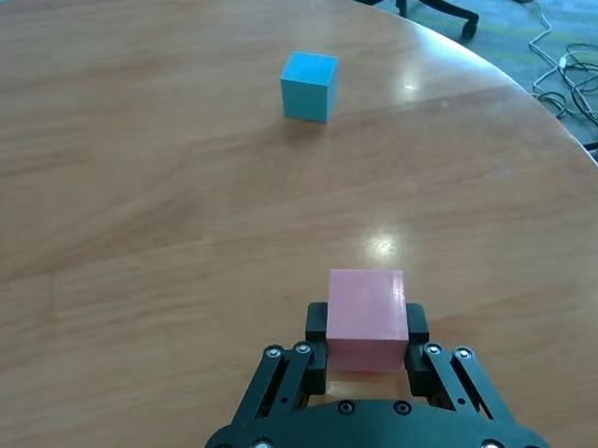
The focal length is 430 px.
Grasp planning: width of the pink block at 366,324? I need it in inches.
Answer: 1.1 in
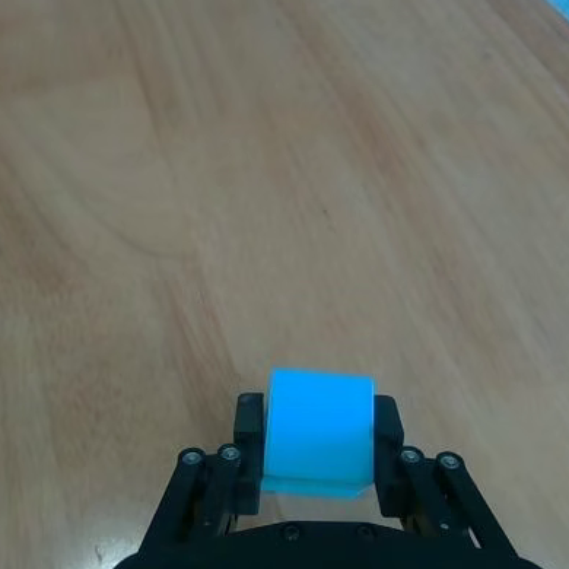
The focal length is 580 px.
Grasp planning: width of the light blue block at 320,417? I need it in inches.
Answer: 1.1 in
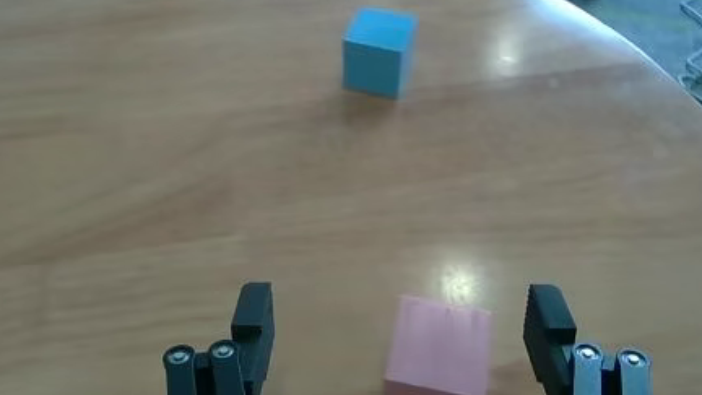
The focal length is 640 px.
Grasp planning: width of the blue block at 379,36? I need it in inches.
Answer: 1.3 in
